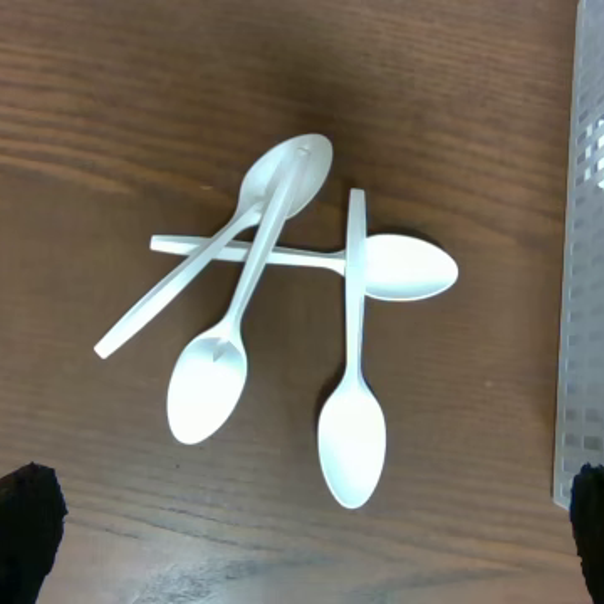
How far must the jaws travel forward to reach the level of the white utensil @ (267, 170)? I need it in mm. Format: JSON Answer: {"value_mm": 233}
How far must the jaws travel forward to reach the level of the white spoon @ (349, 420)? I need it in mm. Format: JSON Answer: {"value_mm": 158}
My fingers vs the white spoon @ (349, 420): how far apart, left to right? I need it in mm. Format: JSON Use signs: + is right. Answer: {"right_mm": 21}
